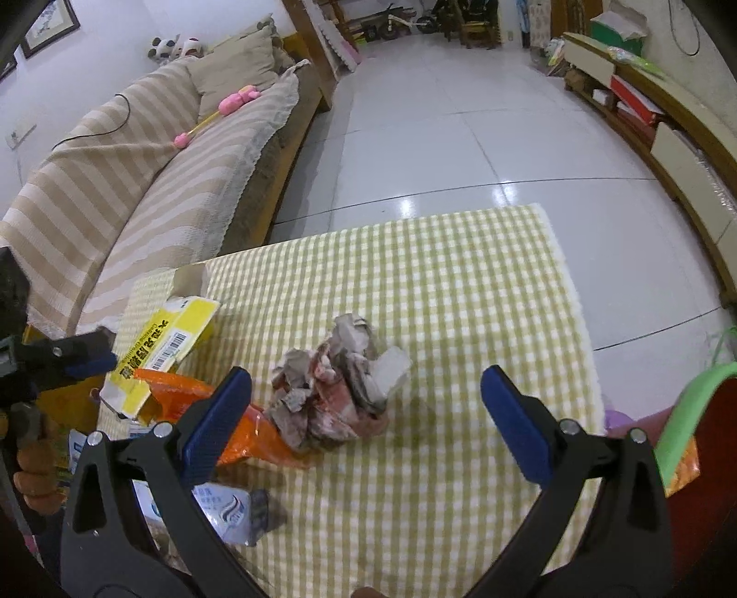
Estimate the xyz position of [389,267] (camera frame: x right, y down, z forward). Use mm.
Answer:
(18, -17, 222)

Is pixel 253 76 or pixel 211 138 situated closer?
pixel 211 138

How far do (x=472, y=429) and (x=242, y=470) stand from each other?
164 mm

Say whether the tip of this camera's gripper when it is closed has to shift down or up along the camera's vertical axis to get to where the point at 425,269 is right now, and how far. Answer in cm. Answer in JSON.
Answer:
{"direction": "up", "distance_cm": 5.1}

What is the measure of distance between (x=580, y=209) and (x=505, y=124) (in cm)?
59.2

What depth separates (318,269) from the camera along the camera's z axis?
24.3cm

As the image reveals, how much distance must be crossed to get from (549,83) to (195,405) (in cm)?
217.2

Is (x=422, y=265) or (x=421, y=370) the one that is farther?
(x=422, y=265)

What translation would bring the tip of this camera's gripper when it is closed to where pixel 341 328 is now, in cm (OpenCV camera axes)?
(-1.6, -1.4, 3.0)

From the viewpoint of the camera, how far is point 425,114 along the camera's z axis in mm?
1213

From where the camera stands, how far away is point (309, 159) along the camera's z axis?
1.256 m

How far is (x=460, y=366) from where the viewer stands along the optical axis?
0.167 m

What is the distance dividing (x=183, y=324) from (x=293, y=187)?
3.584 feet

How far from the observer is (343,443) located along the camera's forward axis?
0.528ft

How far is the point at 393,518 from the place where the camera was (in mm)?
127

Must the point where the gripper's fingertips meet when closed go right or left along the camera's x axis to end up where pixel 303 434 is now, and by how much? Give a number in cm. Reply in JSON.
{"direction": "left", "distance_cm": 3.7}

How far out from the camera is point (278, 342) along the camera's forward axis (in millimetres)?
214

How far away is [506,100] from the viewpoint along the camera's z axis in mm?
1139

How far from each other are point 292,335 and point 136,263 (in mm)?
587

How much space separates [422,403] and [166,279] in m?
0.356

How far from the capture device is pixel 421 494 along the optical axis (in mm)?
132

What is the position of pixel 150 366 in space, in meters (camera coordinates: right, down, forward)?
(-0.148, 0.053, 0.147)

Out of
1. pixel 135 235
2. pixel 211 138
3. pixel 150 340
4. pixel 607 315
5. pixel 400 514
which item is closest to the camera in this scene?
pixel 400 514

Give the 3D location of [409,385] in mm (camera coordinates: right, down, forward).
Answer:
(27, 61, 170)

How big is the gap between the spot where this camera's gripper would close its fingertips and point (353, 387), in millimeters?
19

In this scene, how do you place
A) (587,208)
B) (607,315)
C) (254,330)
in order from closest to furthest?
(254,330), (607,315), (587,208)

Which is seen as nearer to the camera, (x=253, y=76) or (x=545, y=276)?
(x=545, y=276)
